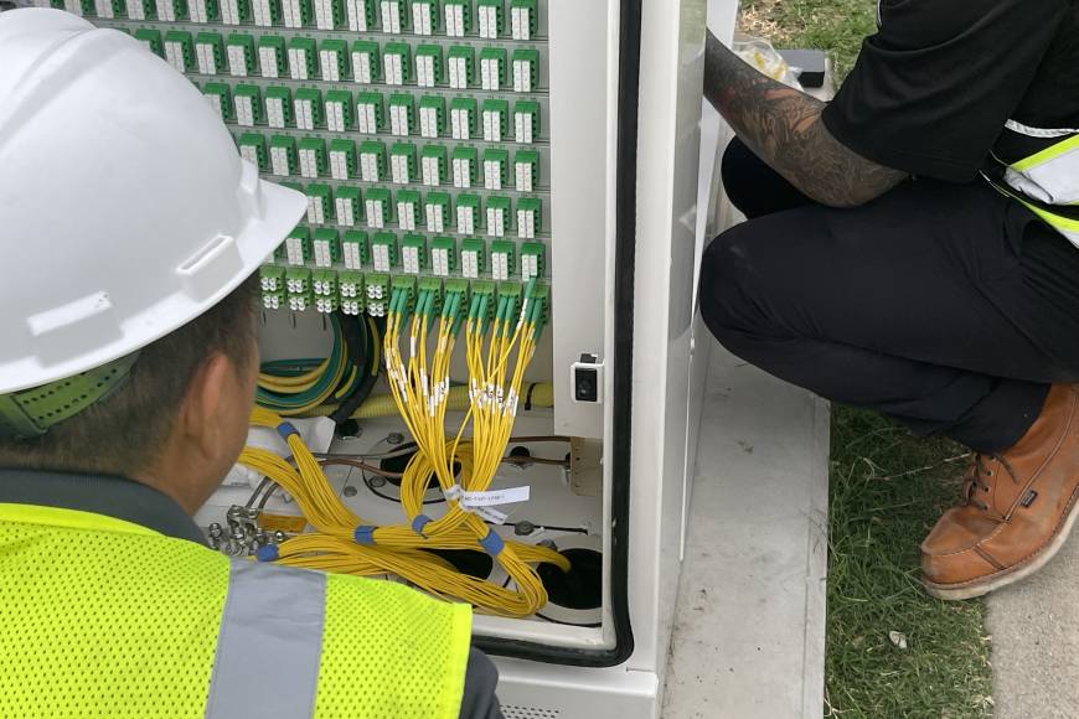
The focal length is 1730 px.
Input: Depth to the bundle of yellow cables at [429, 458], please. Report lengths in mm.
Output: It's 1868 millimetres away.
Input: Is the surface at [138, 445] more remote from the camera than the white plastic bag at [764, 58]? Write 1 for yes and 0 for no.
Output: 0
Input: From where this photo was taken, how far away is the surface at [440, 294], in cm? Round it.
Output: Maybe 186 centimetres.
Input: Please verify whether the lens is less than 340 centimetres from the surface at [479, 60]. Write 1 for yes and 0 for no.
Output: 1
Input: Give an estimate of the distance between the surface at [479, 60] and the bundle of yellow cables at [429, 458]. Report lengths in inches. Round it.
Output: About 17 inches, straight-line.
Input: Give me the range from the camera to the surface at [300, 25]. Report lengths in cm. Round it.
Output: Looks like 173 centimetres.
